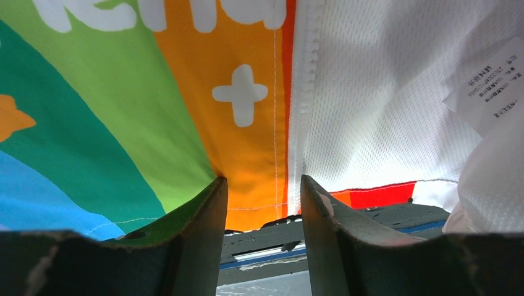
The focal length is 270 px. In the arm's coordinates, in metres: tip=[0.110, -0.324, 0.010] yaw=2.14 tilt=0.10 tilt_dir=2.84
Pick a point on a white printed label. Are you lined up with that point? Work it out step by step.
White printed label: pixel (488, 77)
Going straight down, the gripper lands at: (263, 182)
Offset right in the picture ≈ 0.093 m
Offset up in the picture ≈ 0.063 m
Picture right, in the arm's axes = (cos(yaw), sin(yaw)) = (cos(2.14), sin(2.14)) = (-0.539, 0.842)
Picture up, in the arm's axes = (-sin(yaw), cos(yaw)) = (-0.842, -0.539)
Move = offset right × picture right + offset up × picture up = 0.093 × (-0.539, 0.842) + 0.063 × (-0.842, -0.539) = (-0.103, 0.044) m
New position = tip + move = (0.110, -0.324) + (-0.103, 0.044) = (0.007, -0.280) m
Distance to move = √((-0.103)² + 0.044²) = 0.112 m
Lined up (within 0.02 m)? 0.112 ≥ 0.02, so no
